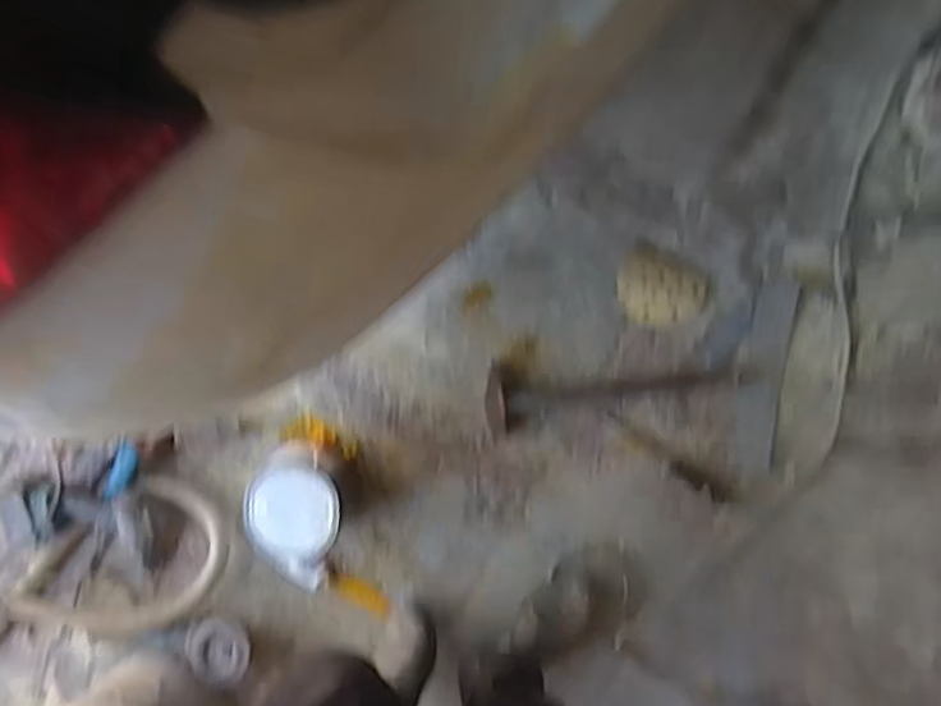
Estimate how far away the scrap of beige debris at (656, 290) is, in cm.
118.7
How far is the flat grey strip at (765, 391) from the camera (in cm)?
118.0
